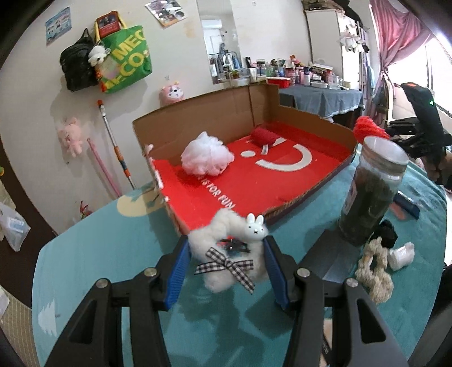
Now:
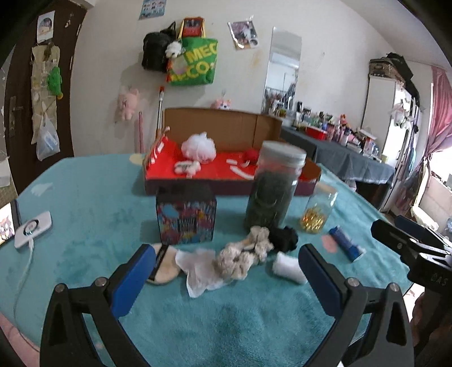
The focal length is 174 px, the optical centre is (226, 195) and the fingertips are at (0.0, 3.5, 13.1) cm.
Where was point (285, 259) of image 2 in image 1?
[399, 254]
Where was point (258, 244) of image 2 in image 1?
[382, 257]
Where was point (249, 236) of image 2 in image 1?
[367, 252]
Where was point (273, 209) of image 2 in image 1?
[380, 216]
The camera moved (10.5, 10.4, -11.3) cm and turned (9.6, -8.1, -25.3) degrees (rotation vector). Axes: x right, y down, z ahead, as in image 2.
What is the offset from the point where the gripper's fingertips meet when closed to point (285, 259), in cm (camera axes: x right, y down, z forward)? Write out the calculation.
In image 1: (399, 254)
Lens distortion: too large to triangulate
Depth by eye ≈ 18.5 cm
Right of the camera ≈ 6.9 cm
Down from the camera ≈ 7.4 cm
Offset = (right, down, depth) - fingertips = (6.9, 7.4, 18.5) - (0.0, 3.5, 13.1) = (6.9, 3.9, 5.4) cm
Would the fingertips close on that exact spot? no
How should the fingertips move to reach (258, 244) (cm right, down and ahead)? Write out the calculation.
In image 1: (382, 257)
Lens distortion: too large to triangulate
Depth by eye ≈ 19.9 cm
Right of the camera ≈ 3.9 cm
Down from the camera ≈ 5.8 cm
Offset = (right, down, depth) - fingertips = (3.9, 5.8, 19.9) - (0.0, 3.5, 13.1) = (3.9, 2.3, 6.8) cm
Would the fingertips close on that exact spot? no
